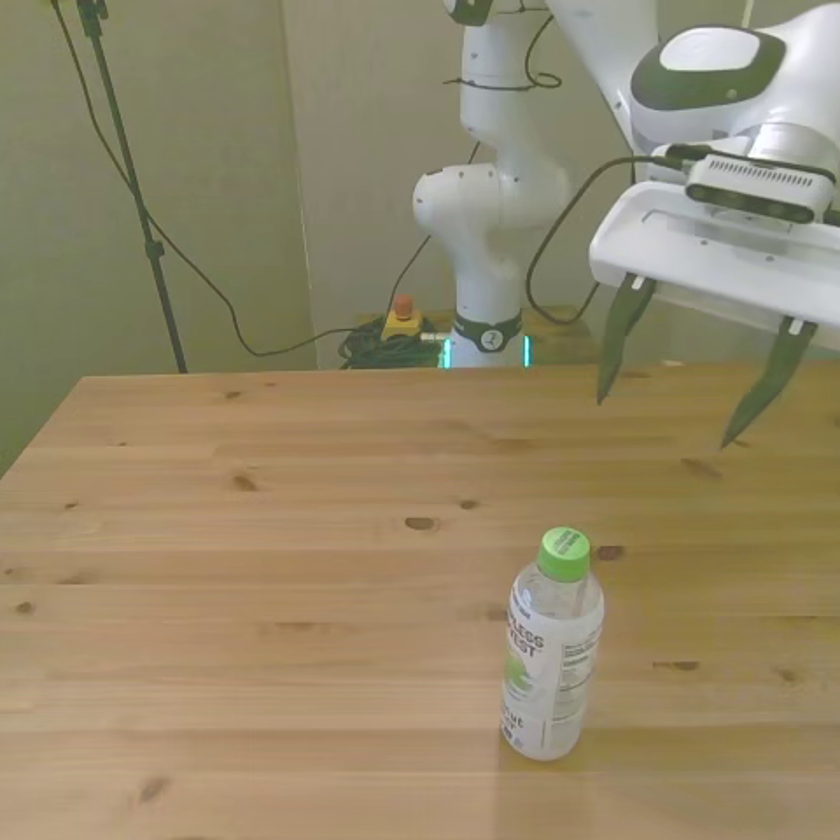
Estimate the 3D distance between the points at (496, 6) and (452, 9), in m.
0.053
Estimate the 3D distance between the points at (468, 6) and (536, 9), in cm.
8.5
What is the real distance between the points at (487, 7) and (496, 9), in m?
0.013
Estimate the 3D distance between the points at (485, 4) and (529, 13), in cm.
6.1
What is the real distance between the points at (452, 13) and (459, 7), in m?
0.018
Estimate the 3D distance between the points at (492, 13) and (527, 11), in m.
0.043
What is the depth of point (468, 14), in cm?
81.9
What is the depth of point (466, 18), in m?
0.826
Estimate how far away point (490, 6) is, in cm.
80.8
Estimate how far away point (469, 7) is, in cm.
80.8
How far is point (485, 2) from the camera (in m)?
0.800
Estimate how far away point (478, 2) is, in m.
0.800
